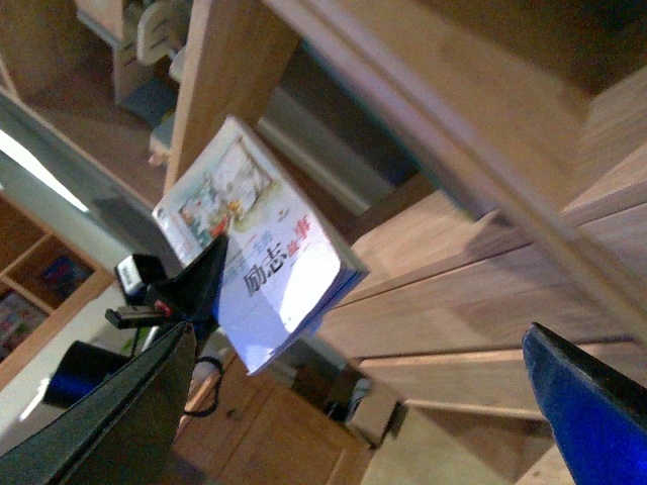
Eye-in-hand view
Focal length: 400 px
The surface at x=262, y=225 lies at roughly 34.3 centimetres from the camera.
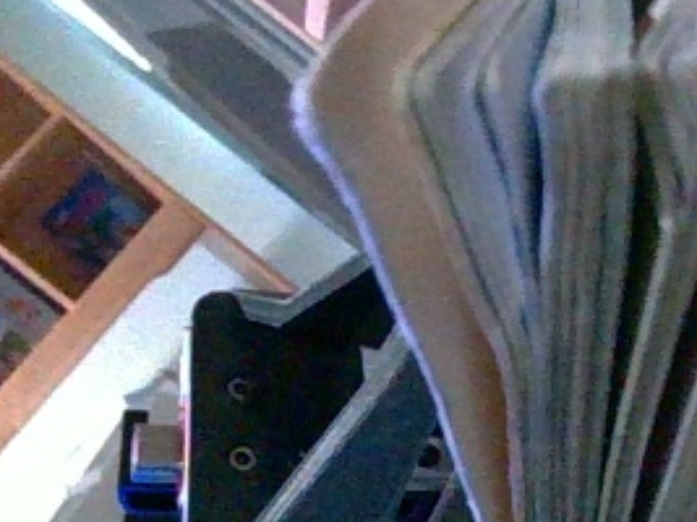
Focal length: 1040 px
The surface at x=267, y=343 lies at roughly 21.0 centimetres from the camera.
